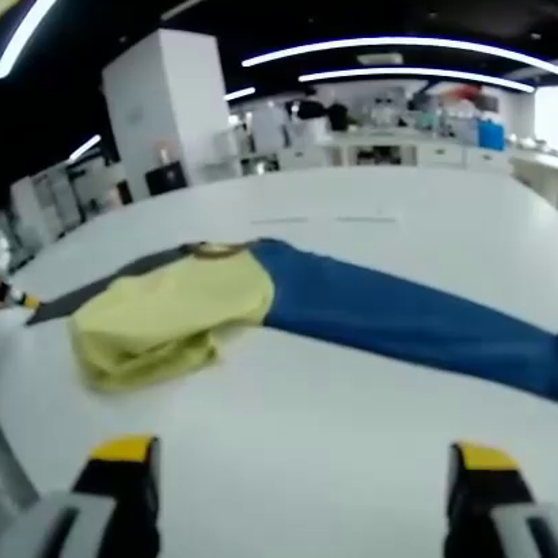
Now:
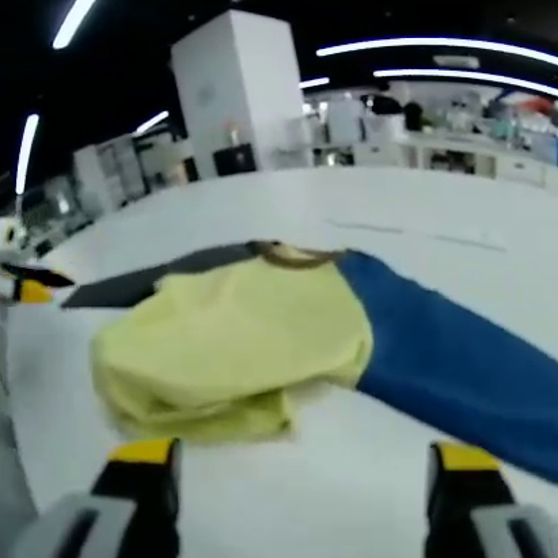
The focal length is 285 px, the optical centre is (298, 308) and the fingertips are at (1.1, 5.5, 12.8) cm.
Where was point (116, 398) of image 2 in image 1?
[91, 357]
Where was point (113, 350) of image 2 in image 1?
[85, 324]
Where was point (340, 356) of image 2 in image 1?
[248, 306]
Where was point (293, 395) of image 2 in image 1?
[218, 334]
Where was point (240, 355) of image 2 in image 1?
[178, 316]
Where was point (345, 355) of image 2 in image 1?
[252, 305]
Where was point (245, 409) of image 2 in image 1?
[184, 349]
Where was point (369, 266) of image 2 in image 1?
[276, 248]
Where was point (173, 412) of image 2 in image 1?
[134, 359]
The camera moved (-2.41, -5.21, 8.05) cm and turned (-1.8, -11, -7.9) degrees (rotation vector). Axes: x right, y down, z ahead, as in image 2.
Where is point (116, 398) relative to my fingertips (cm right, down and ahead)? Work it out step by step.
Match in image 1: (91, 357)
Lens distortion: too large to triangulate
Depth ~ 17.4 cm
Right of the camera ~ -13.6 cm
Down from the camera ~ 6.7 cm
Offset = (right, down, depth) - fingertips = (-13.6, 6.7, 17.4) - (1.1, 5.5, 12.8) = (-14.7, 1.2, 4.6) cm
Would closing now pinch that exact spot? no
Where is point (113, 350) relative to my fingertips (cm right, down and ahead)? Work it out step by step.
Match in image 1: (85, 324)
Lens distortion: too large to triangulate
Depth ~ 17.9 cm
Right of the camera ~ -13.8 cm
Down from the camera ~ 3.2 cm
Offset = (right, down, depth) - fingertips = (-13.8, 3.2, 17.9) - (1.1, 5.5, 12.8) = (-14.9, -2.3, 5.1) cm
Would closing now pinch that exact spot? no
